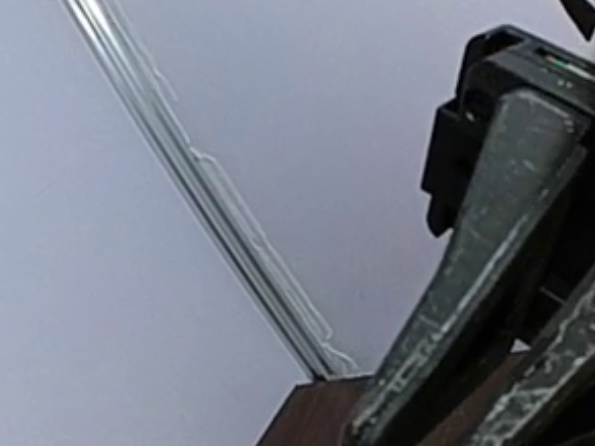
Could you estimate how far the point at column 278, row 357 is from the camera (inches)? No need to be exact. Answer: Maybe 38 inches.
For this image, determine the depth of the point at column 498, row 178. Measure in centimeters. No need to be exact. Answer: 12 centimeters or so.
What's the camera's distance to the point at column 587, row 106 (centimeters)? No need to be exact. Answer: Approximately 13 centimeters.
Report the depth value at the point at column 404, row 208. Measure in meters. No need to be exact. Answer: It's about 0.79 meters away.
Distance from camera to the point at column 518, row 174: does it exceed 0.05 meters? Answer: yes
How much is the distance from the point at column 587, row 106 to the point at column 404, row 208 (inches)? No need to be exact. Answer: Estimated: 26 inches.
